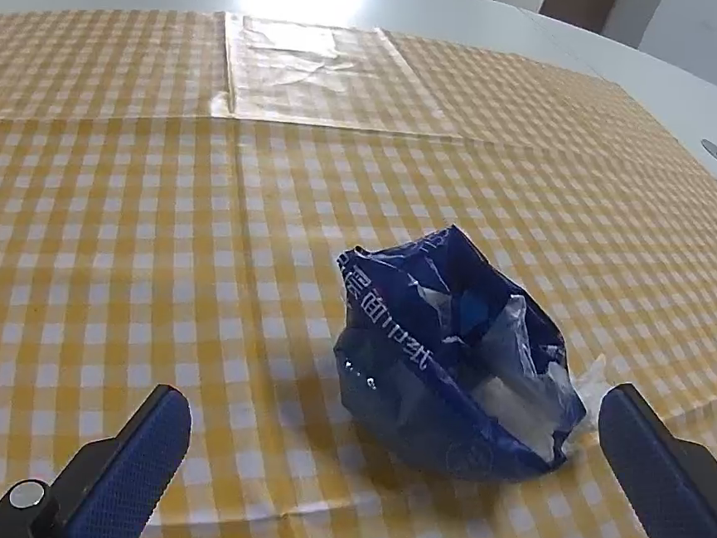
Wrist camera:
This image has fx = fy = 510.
Edge to edge, how wide is the crumpled blue plastic bag?
(1) 14.9 cm (2) 9.7 cm (3) 22.8 cm
-> 2
Depth-wise, which is further back, the white table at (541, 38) or the yellow checked tablecloth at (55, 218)?
(1) the yellow checked tablecloth (2) the white table
-> 2
What is the true 3D distance from the yellow checked tablecloth to the crumpled blue plastic bag at (453, 359)?
(1) 23.7 cm (2) 13.8 cm
-> 1
